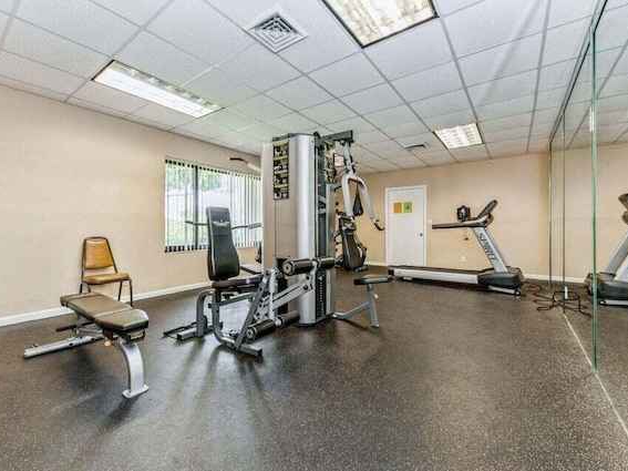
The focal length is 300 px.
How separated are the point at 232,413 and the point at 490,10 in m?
3.16

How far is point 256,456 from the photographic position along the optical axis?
136 centimetres

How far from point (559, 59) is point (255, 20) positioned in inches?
107

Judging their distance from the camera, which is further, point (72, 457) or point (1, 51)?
point (1, 51)

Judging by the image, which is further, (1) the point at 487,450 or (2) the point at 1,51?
(2) the point at 1,51

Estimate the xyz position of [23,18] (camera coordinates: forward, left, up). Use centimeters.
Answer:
(214, 214, 160)

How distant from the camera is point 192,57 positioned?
267 centimetres

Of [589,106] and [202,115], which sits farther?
[202,115]

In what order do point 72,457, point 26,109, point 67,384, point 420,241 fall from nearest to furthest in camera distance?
point 72,457 → point 67,384 → point 26,109 → point 420,241

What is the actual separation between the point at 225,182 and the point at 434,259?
5101 millimetres

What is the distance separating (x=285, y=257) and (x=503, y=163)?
5.63 meters

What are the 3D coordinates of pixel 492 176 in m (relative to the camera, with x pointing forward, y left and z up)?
(6.54, -3.86, 1.27)

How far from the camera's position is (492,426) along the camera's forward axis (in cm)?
159

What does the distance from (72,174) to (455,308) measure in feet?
17.2

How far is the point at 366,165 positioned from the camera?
23.4ft

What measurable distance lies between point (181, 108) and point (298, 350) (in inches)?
133

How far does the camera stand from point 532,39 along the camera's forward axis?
8.05 ft

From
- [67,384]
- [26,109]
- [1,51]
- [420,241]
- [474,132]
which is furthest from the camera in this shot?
[420,241]

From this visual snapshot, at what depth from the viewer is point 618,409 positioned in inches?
68.3

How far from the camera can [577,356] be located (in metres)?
2.47

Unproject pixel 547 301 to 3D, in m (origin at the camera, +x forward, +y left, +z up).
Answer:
(4.30, -3.32, -0.95)

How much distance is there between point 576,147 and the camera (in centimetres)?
380

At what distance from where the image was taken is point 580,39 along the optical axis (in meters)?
2.47
